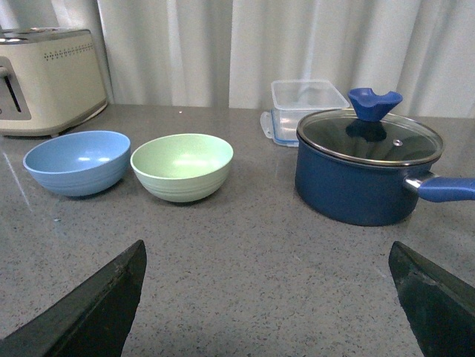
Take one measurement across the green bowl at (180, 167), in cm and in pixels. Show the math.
True size ≈ 12.2 cm
Edges: (133, 168), (229, 168)
Size in the image = 229 - 133 = 96 px
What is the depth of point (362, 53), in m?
0.66
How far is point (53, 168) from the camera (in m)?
0.42
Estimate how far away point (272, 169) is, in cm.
46.8
